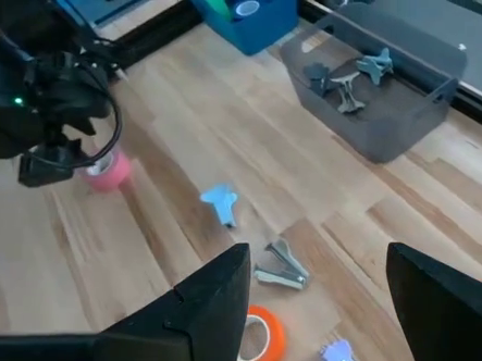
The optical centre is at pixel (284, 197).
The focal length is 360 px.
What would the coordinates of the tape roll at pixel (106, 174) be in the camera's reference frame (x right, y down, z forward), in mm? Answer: (-254, -32, 485)
